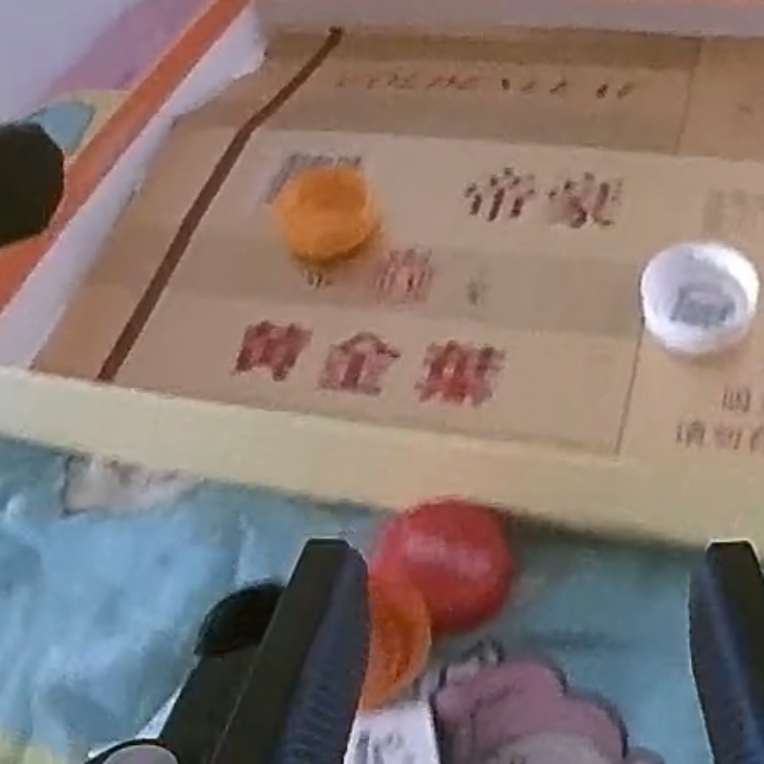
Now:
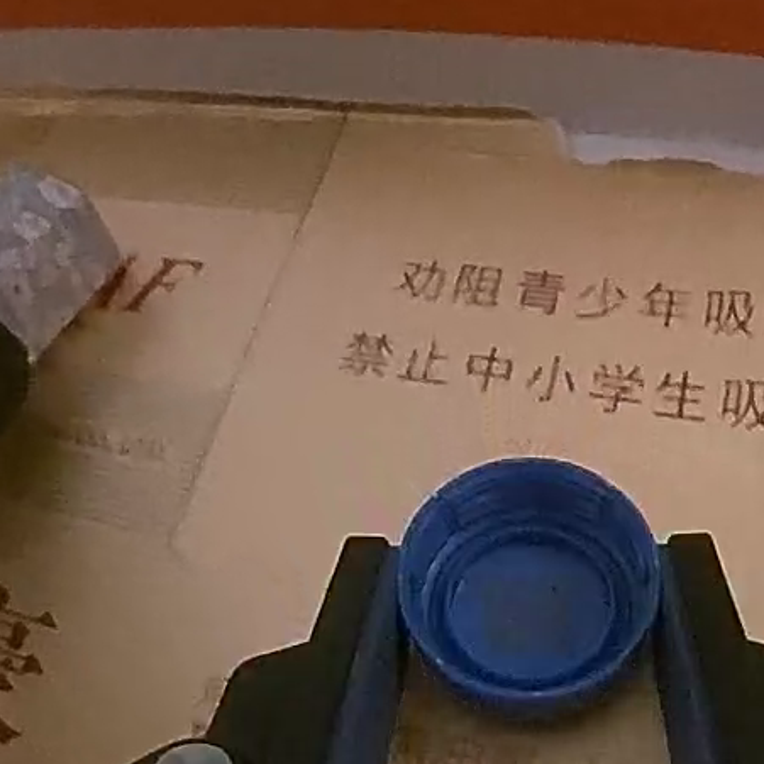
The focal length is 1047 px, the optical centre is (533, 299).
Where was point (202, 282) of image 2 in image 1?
[654, 93]
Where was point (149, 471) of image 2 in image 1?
[655, 147]
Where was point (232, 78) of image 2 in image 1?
[642, 24]
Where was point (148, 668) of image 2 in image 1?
[678, 201]
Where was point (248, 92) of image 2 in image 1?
[649, 32]
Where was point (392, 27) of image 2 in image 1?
out of view
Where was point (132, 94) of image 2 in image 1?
[579, 33]
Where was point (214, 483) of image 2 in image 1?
[689, 148]
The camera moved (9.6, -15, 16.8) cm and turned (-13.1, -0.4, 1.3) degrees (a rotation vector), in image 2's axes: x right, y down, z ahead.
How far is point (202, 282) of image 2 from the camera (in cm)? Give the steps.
Match in image 1: (654, 93)
Lens distortion: too large to triangulate
Depth ≈ 16.4 cm
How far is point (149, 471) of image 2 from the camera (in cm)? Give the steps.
Match in image 1: (655, 147)
Lens distortion: too large to triangulate
Depth ≈ 14.5 cm
